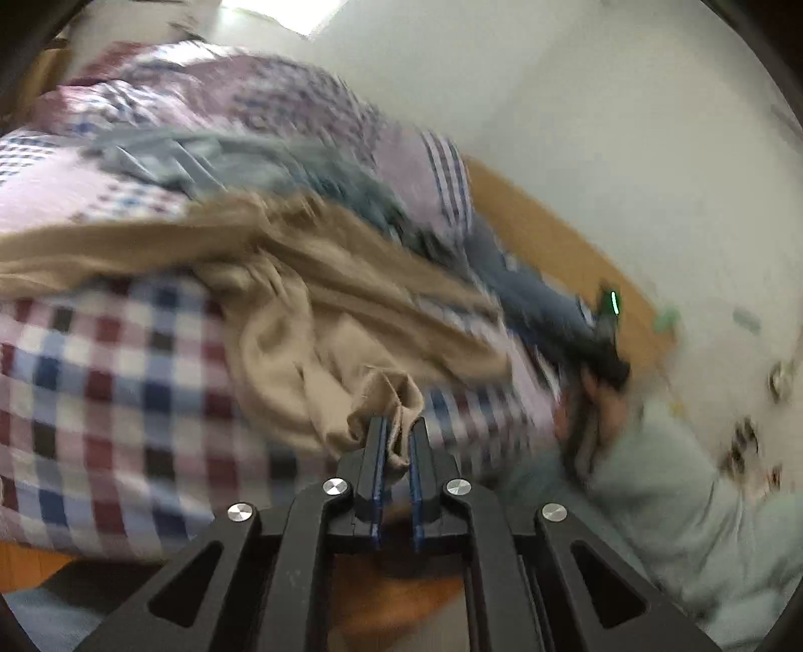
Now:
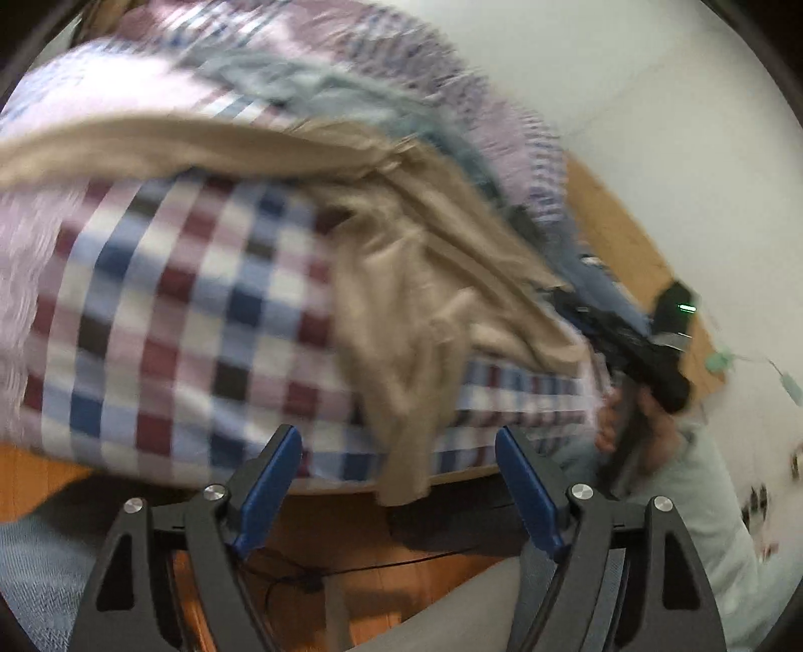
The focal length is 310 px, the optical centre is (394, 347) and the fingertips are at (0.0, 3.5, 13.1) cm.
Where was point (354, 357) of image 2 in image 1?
[259, 421]
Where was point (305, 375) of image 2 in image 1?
[220, 446]
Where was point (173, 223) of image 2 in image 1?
[86, 329]
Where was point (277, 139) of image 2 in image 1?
[161, 231]
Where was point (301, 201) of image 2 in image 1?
[193, 284]
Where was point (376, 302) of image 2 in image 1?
[271, 367]
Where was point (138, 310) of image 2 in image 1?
[73, 413]
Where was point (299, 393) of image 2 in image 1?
[218, 463]
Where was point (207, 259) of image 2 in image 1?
[119, 358]
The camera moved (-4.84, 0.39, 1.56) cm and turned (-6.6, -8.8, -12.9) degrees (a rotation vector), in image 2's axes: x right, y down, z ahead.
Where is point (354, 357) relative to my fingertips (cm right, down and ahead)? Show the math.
Match in image 1: (259, 421)
Lens distortion: too large to triangulate
Depth ≈ 21.9 cm
Right of the camera = (x - centre x) × depth / focal length = (354 - 394) × 21.9 / 310 = -2.8 cm
Down from the camera = (y - centre y) × depth / focal length = (357 - 347) × 21.9 / 310 = 0.7 cm
From the fingertips = (right, down, depth) - fingertips = (-2.8, 0.7, 21.9) - (0.0, 3.5, 13.1) = (-2.8, -2.8, 8.8) cm
If I closed now, would that point be between the fingertips? no
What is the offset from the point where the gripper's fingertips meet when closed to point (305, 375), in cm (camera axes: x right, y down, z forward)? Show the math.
Match in image 1: (220, 446)
Lens distortion: too large to triangulate
Depth ≈ 20.4 cm
Right of the camera ≈ -6.1 cm
Down from the camera ≈ 1.9 cm
From the fingertips = (right, down, depth) - fingertips = (-6.1, 1.9, 20.4) - (0.0, 3.5, 13.1) = (-6.1, -1.6, 7.3) cm
If I closed now, would that point be between the fingertips? no
